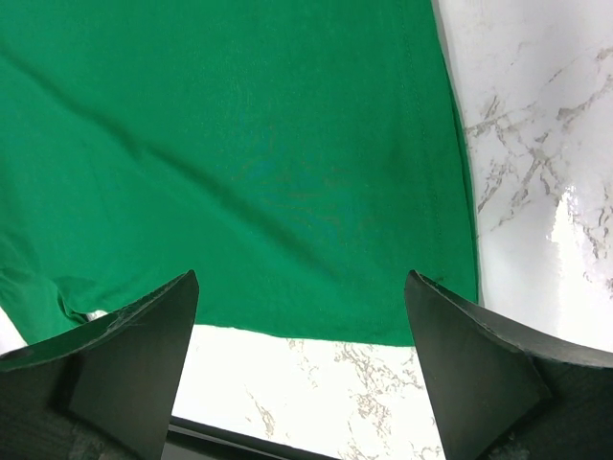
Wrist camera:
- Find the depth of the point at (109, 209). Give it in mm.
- 328mm
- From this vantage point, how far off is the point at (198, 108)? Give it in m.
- 0.253m
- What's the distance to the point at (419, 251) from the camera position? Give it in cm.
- 20.5cm
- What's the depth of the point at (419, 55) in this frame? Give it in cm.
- 18.0cm
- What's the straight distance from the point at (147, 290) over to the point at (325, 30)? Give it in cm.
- 25.6cm
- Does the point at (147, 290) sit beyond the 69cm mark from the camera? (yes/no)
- no
